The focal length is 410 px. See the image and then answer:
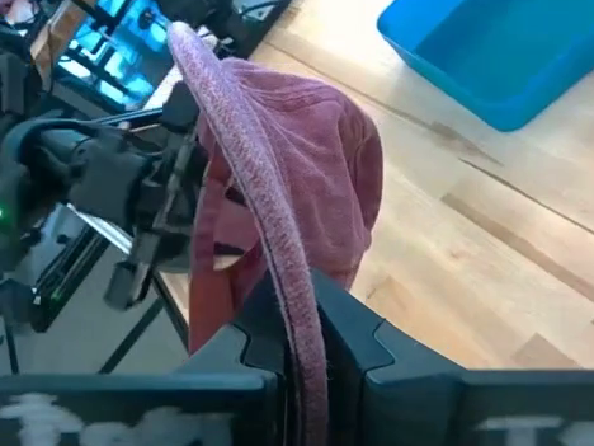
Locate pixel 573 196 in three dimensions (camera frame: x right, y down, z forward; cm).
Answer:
(22.8, -2.2, 36.1)

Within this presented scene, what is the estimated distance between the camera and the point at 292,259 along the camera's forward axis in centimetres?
7.3

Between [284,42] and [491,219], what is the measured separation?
409 millimetres

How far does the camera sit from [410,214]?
432 mm

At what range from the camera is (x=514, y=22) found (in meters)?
0.44

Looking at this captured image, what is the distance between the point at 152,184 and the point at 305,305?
251 mm

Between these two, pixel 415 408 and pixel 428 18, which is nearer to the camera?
pixel 415 408

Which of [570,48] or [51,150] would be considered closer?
[51,150]

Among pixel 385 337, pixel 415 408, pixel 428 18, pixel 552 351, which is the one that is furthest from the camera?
pixel 428 18

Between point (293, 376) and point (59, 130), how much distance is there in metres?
0.31

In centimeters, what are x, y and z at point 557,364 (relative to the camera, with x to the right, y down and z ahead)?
(19.8, 10.7, 33.0)

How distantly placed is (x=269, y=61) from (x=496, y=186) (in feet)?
1.28

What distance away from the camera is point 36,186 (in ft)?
0.93

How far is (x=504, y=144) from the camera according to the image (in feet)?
1.33

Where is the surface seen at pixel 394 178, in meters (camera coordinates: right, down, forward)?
(0.103, -0.048, 0.456)

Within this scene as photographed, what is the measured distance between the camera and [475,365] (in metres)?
0.36

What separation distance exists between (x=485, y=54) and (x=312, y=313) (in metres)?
0.46

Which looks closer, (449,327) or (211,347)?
(211,347)

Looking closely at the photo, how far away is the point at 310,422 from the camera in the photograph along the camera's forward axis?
0.07 meters

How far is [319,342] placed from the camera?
0.07 meters

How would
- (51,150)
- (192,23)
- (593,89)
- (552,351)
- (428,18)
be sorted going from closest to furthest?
(51,150)
(552,351)
(593,89)
(428,18)
(192,23)

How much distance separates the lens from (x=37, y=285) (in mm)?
768

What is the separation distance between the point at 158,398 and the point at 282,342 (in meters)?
0.04
